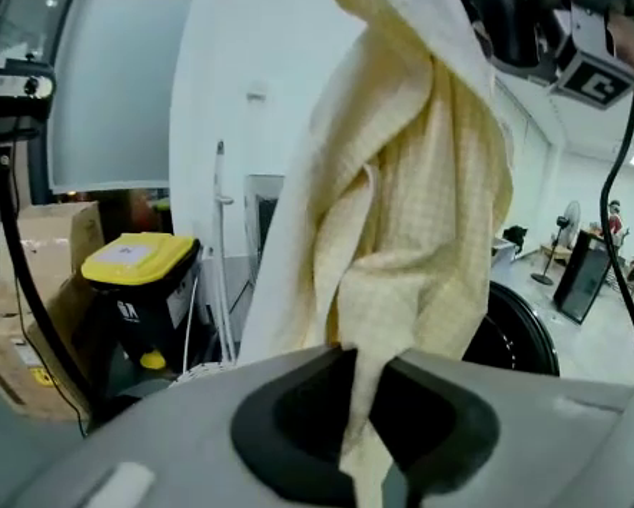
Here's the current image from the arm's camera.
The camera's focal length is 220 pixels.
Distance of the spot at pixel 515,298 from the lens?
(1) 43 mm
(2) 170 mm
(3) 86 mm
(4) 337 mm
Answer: 4
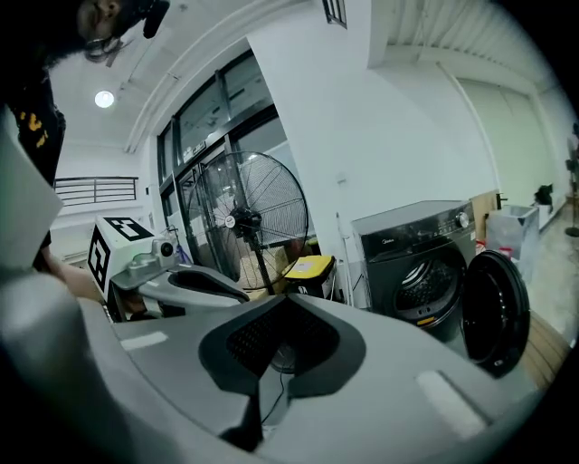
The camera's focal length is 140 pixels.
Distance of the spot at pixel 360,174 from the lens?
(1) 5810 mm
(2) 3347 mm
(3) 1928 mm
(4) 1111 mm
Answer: 4
